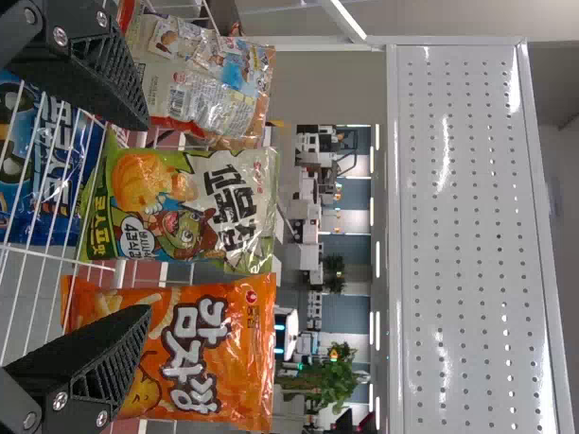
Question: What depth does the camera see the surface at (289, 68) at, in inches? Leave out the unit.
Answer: 81.9

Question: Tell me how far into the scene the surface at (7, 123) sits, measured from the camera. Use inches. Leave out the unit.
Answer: 16.5

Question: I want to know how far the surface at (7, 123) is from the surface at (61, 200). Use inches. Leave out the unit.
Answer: 4.0

